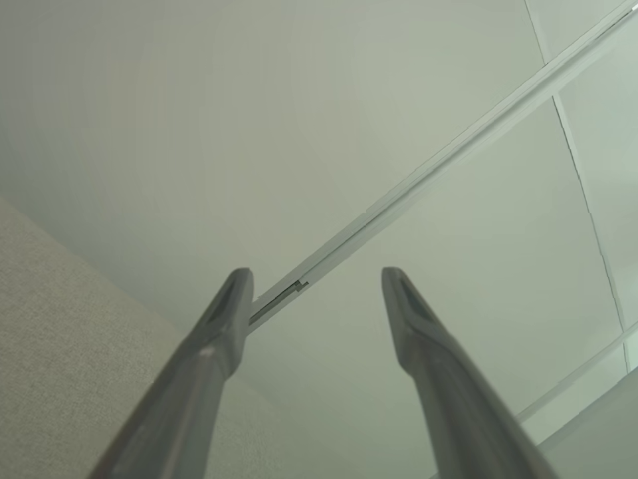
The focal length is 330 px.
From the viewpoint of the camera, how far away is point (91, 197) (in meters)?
0.624

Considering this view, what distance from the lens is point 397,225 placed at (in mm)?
819

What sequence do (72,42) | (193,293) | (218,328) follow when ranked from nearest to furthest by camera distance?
(218,328), (72,42), (193,293)

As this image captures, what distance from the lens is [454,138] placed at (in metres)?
0.771

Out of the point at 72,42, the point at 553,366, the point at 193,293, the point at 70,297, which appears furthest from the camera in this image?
the point at 553,366

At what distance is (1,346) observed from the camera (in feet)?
0.756

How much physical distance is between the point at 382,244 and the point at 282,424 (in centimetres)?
48.1

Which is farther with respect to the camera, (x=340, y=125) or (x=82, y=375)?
(x=340, y=125)

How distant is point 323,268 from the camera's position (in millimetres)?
808

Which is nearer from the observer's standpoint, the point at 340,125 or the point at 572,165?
the point at 340,125

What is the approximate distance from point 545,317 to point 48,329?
4.138 ft

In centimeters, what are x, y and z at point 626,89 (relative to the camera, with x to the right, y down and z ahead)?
(83.5, -41.0, 84.9)

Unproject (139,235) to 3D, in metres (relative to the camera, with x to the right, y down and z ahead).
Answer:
(-0.366, -0.007, 0.668)

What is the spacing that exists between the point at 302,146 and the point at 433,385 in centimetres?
66.5

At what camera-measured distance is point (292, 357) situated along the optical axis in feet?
2.863

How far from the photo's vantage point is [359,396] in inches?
38.20

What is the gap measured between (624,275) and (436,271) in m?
0.765

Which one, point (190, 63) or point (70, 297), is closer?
point (70, 297)

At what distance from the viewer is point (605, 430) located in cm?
112.4

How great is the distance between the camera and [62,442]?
217 millimetres

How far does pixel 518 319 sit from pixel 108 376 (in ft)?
3.652

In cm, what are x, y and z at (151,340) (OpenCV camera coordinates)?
(-20.2, 12.2, 38.9)
